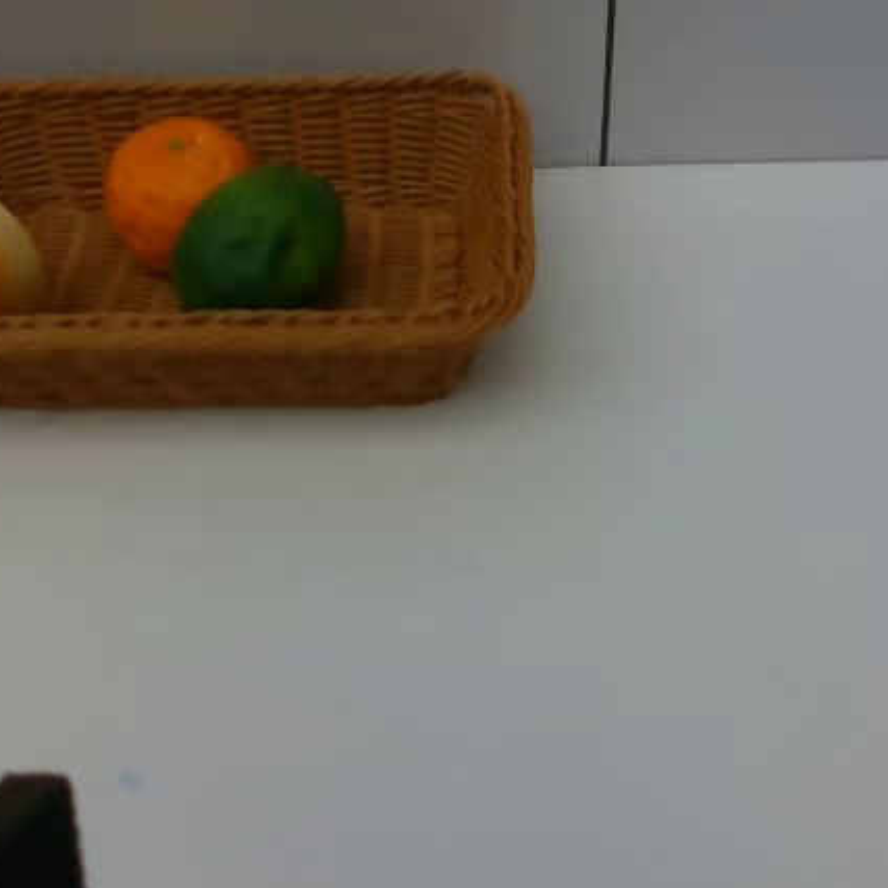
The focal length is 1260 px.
Which way, and how far, should the hand shift sideways to be centered on the tan basket at pixel (219, 364)? -> 0.09 metres left
Let me know the depth of the tan basket at pixel (219, 364). -> 0.52 metres
